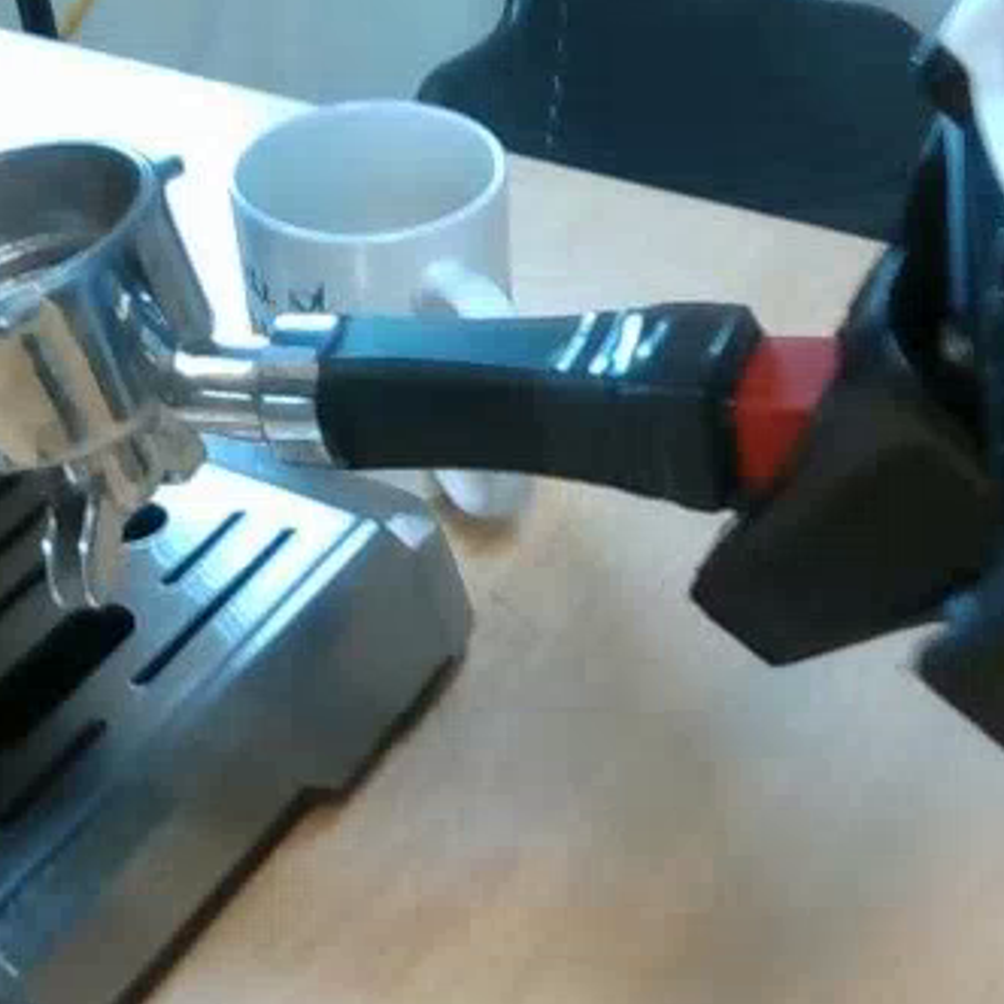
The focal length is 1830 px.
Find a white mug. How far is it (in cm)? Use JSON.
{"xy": [374, 204], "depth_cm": 57.4}
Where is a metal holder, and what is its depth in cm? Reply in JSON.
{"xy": [34, 301], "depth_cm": 32.3}
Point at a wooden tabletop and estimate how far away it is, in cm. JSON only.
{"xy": [762, 905], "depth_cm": 45.5}
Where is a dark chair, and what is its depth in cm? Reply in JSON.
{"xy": [702, 62], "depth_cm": 120.4}
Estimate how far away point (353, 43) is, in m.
1.665
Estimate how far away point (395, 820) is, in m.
0.477
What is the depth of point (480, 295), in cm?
50.5
